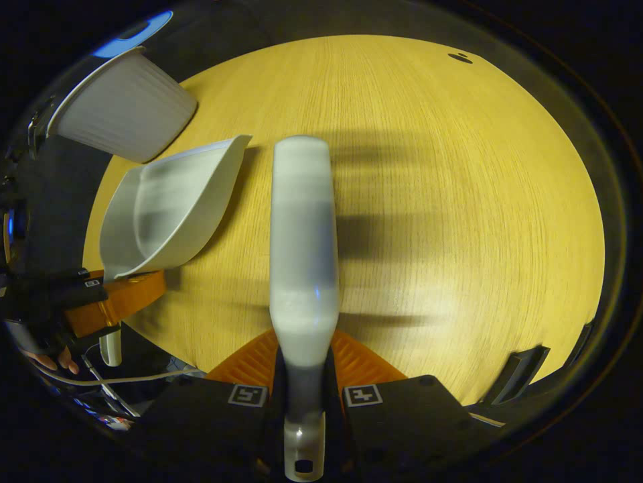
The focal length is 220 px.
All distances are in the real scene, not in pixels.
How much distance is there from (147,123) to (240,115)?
0.496ft

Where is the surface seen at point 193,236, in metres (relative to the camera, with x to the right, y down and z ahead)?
(-0.099, -0.005, 0.145)

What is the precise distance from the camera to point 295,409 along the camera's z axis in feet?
0.27

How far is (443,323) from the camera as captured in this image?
14.3 centimetres

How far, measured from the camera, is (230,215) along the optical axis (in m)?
0.20

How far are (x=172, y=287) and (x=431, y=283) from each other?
269 millimetres

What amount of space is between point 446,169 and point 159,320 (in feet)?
1.25

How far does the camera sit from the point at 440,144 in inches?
6.63

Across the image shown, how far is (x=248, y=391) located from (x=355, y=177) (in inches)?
7.33

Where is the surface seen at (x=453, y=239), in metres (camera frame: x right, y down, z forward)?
(0.110, -0.003, 0.154)

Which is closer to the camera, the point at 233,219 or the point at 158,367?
the point at 233,219

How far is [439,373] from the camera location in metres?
0.13

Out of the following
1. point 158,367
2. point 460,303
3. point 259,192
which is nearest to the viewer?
point 460,303

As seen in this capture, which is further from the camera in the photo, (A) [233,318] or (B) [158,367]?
(B) [158,367]

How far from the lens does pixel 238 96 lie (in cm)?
24.3

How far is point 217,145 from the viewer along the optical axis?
7.67 inches

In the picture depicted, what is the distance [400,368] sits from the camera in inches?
5.63
